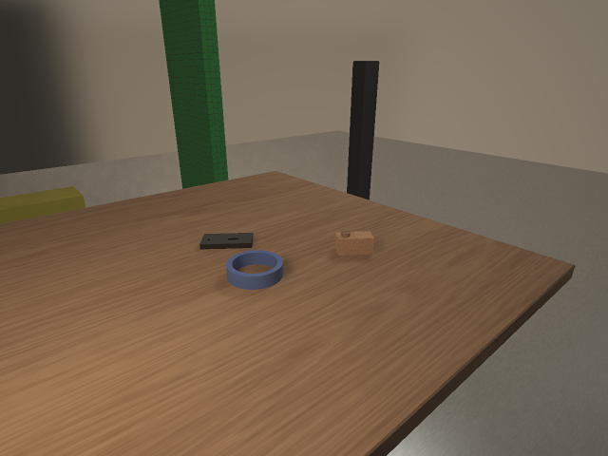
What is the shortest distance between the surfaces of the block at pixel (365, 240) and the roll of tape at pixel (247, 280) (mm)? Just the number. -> 117
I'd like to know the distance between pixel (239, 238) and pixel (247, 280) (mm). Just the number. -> 176
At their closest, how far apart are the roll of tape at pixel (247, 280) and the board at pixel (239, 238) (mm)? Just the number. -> 61
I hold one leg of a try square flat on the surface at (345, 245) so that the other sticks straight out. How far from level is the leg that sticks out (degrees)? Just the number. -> 0
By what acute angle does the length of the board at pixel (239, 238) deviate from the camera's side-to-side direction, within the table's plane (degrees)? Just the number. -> 4
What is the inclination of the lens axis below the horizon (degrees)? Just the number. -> 23
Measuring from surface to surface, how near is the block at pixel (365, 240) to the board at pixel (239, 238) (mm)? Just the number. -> 163
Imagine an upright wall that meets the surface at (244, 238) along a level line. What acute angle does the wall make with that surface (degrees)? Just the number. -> 88
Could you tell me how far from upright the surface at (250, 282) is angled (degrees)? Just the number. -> 0
